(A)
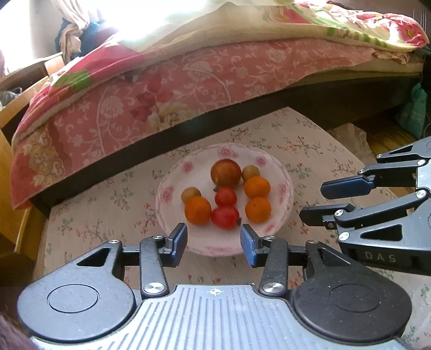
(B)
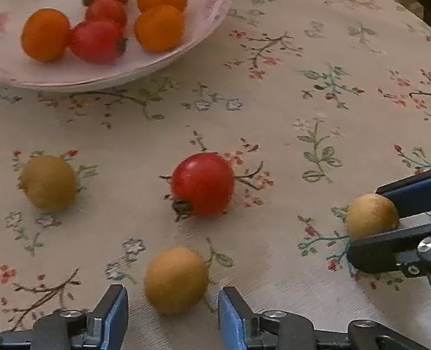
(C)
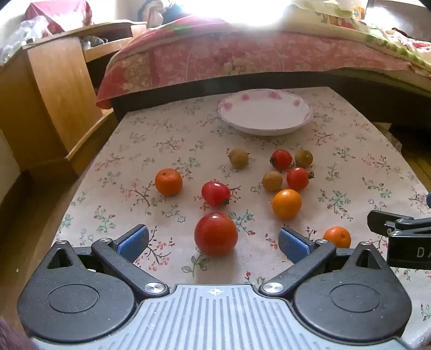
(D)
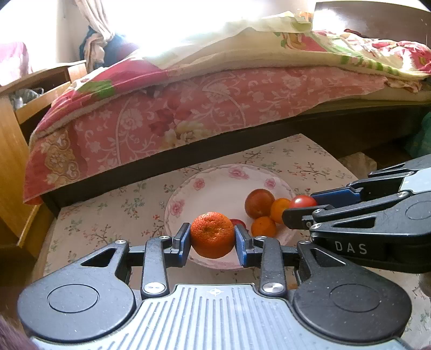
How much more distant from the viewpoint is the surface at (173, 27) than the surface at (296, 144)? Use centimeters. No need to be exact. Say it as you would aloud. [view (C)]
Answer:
eight centimetres
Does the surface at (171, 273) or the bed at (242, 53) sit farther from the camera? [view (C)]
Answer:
the bed at (242, 53)
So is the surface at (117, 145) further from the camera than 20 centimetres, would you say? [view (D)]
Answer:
yes
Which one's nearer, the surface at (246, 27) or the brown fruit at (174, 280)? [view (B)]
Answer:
the brown fruit at (174, 280)
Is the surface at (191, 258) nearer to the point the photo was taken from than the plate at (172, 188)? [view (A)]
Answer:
yes
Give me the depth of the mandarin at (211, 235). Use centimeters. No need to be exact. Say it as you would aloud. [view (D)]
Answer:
thirteen centimetres
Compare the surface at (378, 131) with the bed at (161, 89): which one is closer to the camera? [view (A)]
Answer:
the bed at (161, 89)
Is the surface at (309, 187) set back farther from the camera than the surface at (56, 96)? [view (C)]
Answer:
no
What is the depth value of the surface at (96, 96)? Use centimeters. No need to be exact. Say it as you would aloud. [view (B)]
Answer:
twenty-four centimetres
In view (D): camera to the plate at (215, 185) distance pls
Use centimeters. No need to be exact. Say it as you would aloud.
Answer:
thirty-three centimetres
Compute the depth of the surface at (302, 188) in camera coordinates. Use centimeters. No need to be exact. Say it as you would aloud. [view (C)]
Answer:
twenty-four centimetres
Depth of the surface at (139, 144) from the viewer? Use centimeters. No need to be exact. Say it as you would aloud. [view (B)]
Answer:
twenty-two centimetres
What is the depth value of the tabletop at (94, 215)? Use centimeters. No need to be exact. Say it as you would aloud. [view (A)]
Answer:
thirty centimetres
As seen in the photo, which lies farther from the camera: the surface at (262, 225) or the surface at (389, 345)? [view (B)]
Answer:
the surface at (262, 225)
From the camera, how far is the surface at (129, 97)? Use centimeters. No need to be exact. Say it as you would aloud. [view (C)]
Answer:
forty-seven centimetres
